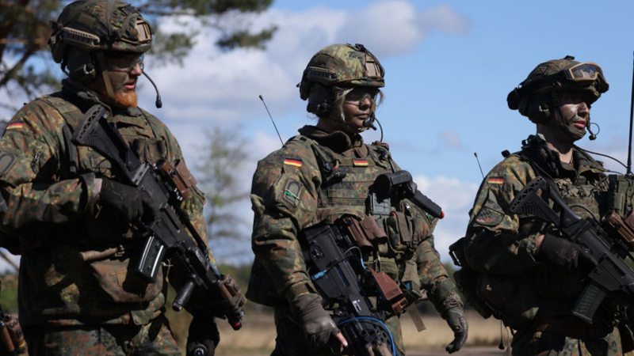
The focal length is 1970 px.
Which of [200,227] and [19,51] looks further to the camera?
[19,51]

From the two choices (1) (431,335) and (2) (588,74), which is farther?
(1) (431,335)

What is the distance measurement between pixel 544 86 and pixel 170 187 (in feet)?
13.9

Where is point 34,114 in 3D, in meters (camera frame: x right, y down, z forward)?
(-1.58, -0.36, 11.02)

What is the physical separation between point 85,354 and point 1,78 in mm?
23173

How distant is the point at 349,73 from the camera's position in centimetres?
1331

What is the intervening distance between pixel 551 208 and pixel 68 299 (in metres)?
3.91

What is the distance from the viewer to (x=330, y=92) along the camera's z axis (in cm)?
1343

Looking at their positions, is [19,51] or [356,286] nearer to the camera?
[356,286]

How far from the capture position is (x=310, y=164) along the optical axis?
41.5ft

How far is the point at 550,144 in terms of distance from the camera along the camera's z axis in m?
14.8

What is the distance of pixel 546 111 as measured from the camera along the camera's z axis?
1473 cm

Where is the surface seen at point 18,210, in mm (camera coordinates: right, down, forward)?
(-1568, 169, 10367)

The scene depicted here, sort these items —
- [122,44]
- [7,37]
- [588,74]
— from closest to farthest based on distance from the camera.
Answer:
[122,44] → [588,74] → [7,37]

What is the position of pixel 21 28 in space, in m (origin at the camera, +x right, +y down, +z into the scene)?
(-5.05, -2.55, 33.69)

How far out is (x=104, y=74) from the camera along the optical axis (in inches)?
458

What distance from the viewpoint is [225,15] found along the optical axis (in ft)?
123

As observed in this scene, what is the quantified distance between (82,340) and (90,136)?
1128 millimetres

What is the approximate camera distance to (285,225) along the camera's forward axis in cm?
1205

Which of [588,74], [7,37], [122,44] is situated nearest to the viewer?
[122,44]

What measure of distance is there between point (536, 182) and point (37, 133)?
4.07 meters

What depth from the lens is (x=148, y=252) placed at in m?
11.0

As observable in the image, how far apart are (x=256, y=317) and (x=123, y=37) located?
6246 cm
